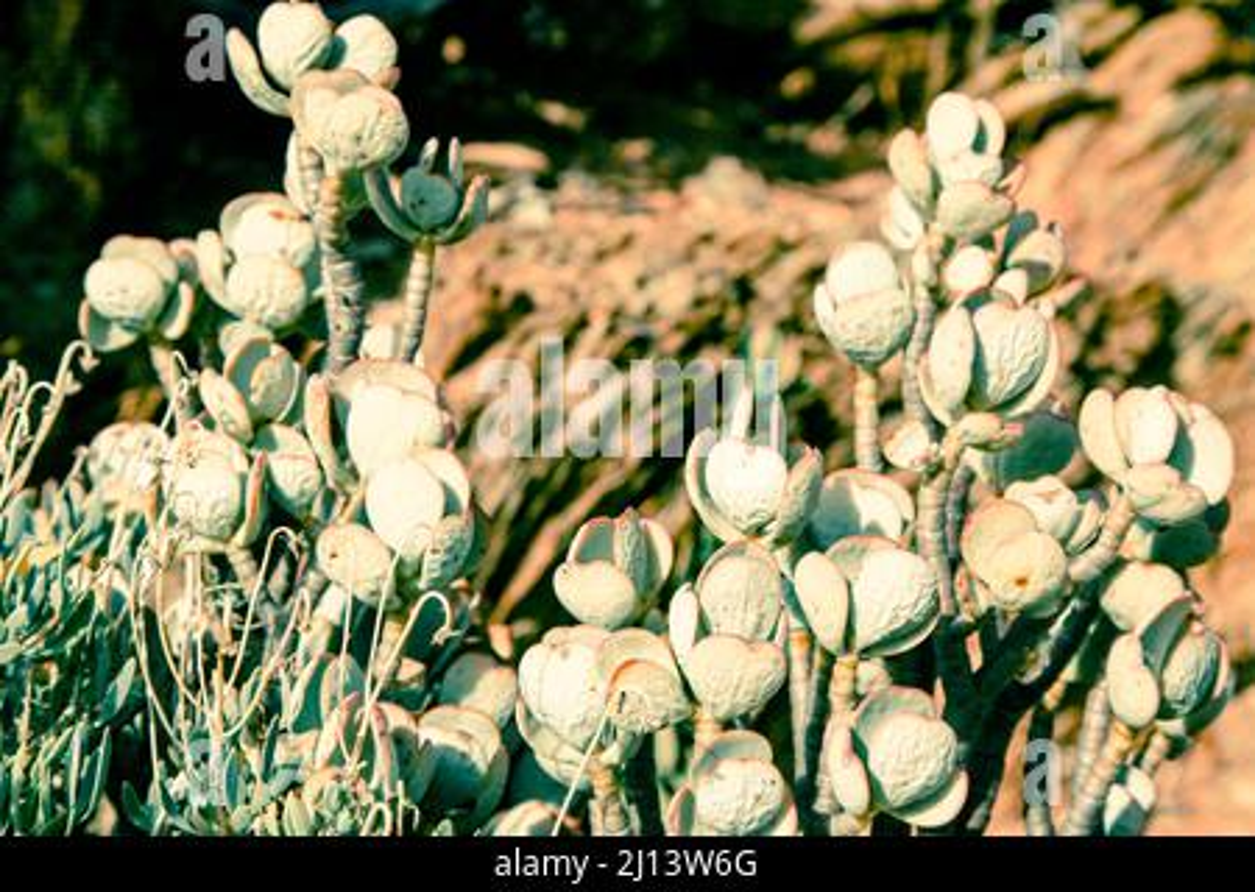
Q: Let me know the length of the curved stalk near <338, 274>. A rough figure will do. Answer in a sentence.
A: Measured end to end, the curved stalk near <338, 274> is approximately 63 mm.
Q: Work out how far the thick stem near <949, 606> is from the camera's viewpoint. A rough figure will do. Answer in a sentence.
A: Measured from the camera, the thick stem near <949, 606> is 972 mm away.
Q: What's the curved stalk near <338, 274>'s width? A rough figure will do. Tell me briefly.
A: The curved stalk near <338, 274> has a width of 11 mm.
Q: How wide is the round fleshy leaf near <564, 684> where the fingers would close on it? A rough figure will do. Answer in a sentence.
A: A grasp on the round fleshy leaf near <564, 684> requires a jaw opening of about 25 mm.
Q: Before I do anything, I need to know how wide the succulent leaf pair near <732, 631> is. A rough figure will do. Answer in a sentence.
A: In reality, the succulent leaf pair near <732, 631> is 31 mm wide.
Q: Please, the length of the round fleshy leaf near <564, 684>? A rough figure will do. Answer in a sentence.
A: End to end, the round fleshy leaf near <564, 684> spans about 34 mm.
